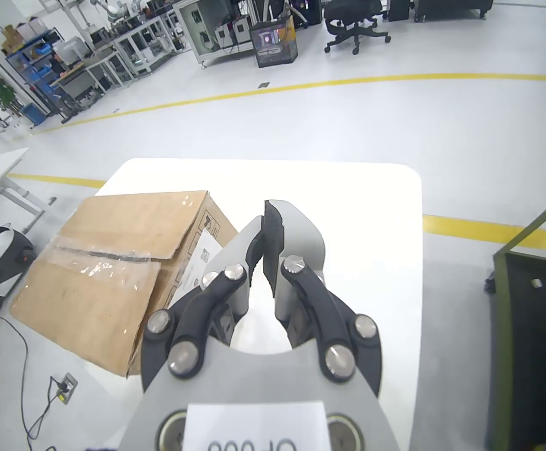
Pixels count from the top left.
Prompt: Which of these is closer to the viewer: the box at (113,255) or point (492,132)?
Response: box at (113,255)

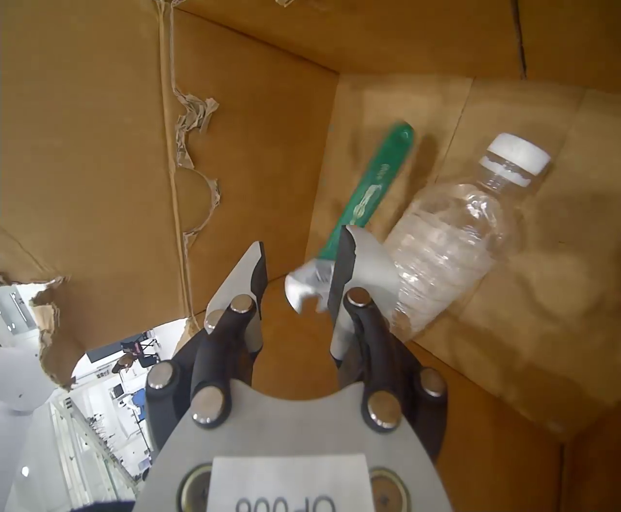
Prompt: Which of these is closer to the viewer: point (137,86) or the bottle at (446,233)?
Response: point (137,86)

